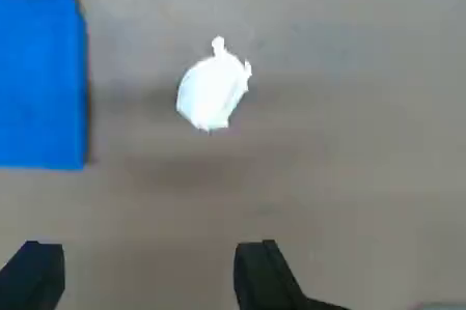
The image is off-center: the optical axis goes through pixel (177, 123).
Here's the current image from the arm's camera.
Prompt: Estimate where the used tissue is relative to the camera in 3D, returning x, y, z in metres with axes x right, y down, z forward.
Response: (0.036, -0.035, 0.405)

